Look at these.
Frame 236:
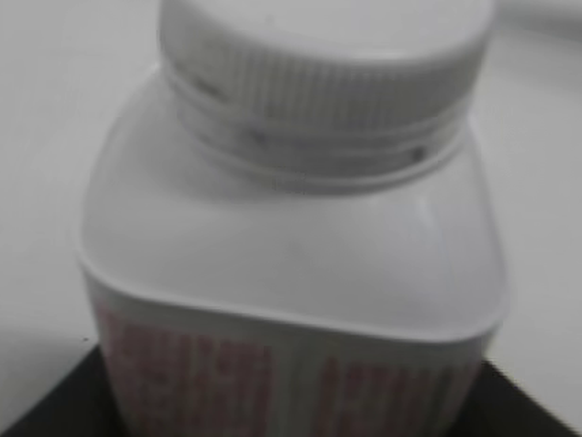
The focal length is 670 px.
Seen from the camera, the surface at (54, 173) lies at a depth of nine inches.
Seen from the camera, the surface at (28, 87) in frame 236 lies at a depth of ten inches.
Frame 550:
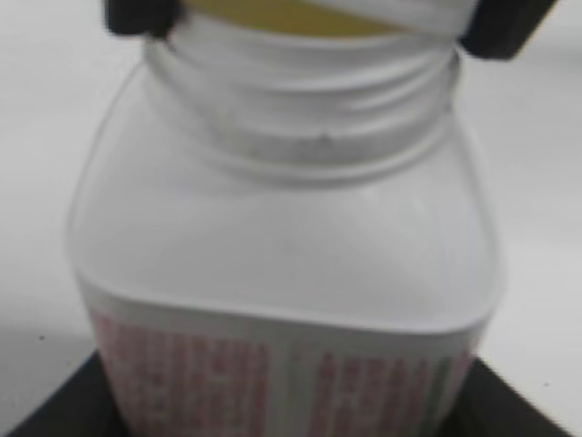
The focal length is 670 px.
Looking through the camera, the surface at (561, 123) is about eleven inches away.
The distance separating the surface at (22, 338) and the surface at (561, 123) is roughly nine inches.
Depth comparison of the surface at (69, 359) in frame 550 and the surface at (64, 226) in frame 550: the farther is the surface at (64, 226) in frame 550.
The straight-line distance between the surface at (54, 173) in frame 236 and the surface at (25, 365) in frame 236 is three inches.
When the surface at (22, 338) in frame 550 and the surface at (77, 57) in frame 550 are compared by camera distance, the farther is the surface at (77, 57) in frame 550.
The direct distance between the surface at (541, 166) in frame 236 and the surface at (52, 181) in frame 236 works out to seven inches.
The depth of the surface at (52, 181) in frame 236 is nine inches.
